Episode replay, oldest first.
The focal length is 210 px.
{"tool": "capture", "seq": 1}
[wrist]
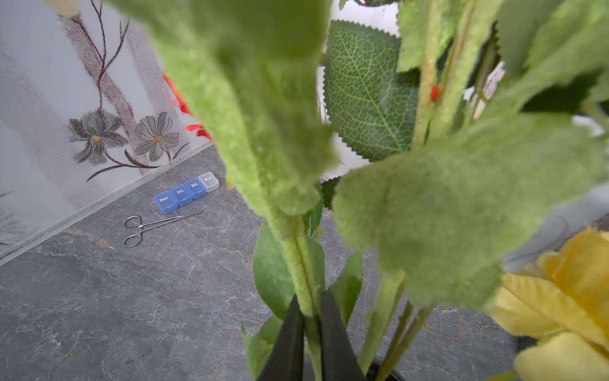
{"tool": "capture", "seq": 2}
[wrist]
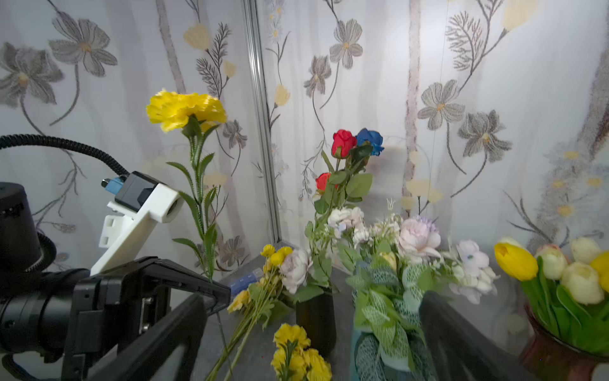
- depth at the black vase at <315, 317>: 18 in
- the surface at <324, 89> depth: 26 in
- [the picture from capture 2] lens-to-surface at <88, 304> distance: 7 in
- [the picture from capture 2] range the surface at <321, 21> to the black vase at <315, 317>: 28 in
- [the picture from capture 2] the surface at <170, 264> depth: 9 in
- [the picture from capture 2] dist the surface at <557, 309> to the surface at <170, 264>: 19 in
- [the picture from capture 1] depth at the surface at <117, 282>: 13 in
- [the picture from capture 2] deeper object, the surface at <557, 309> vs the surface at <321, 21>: The surface at <321, 21>
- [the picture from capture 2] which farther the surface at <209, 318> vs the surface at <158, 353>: The surface at <209, 318>
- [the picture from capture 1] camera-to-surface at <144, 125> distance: 18 in
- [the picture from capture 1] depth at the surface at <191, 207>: 18 in
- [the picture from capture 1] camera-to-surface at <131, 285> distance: 13 in
